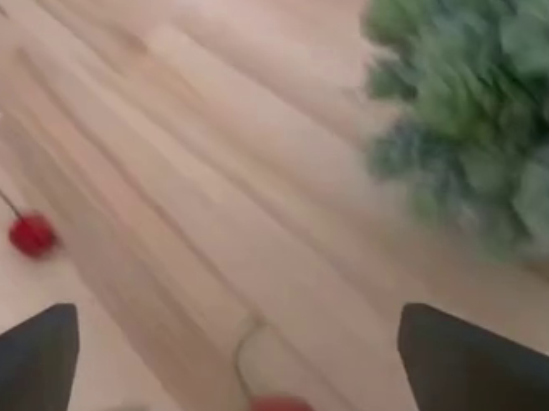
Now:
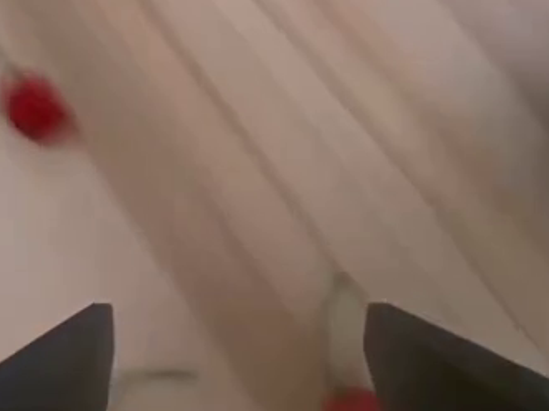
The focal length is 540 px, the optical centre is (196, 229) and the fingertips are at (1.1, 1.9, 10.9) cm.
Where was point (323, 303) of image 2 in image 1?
[242, 340]
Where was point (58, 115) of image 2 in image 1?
[50, 238]
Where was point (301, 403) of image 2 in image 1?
out of view
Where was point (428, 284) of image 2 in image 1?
[330, 316]
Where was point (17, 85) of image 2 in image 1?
[18, 222]
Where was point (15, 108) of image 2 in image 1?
[18, 235]
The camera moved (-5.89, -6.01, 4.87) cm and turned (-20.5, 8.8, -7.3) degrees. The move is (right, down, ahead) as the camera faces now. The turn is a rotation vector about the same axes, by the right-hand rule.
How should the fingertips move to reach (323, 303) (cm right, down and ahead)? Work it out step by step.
Same point in image 1: (242, 340)
Lens distortion: small
Corrected for the turn = (242, 340) rotated by (20.5, -8.8, 7.3) degrees = (156, 144)
Parallax in x = 156 - 323 = -167 px
Pixels from centre = 156 - 196 = -40 px
Depth = (focal length * move right - pixels from centre * move ahead) / parallax = (540 * (-5.89) - (-40) * 4.87) / (-167) = (-3180.6 - (-194.8)) / (-167) = -2985.8 / (-167) = 17.9 cm
Right of the camera = (x - centre x) * depth / focal length = (323 - 196) * 17.9 / 540 = 4.2 cm
Down from the camera = (y - centre y) * depth / focal length = (303 - 229) * 17.9 / 540 = 2.5 cm
From the fingertips = (right, down, depth) - fingertips = (4.2, 2.5, 17.9) - (1.1, 1.9, 10.9) = (3.1, 0.6, 7.0) cm
Between the fingers? no
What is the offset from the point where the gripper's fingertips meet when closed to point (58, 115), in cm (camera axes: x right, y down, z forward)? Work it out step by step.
Same point in image 1: (50, 238)
Lens distortion: small
Corrected for the turn = (50, 238) rotated by (20.5, -8.8, 7.3) degrees = (-45, 4)
Parallax in y = 4 - 115 = -111 px
Pixels from centre = 4 - 229 = -225 px
Depth = (focal length * move down - pixels from centre * move ahead) / parallax = (540 * (-6.01) - (-225) * 4.87) / (-111) = (-3245.4 - (-1095.75)) / (-111) = -2149.65 / (-111) = 19.4 cm
Right of the camera = (x - centre x) * depth / focal length = (58 - 196) * 19.4 / 540 = -5.0 cm
Down from the camera = (y - centre y) * depth / focal length = (115 - 229) * 19.4 / 540 = -4.1 cm
From the fingertips = (right, down, depth) - fingertips = (-5.0, -4.1, 19.4) - (1.1, 1.9, 10.9) = (-6.1, -6.0, 8.5) cm
Between the fingers? no
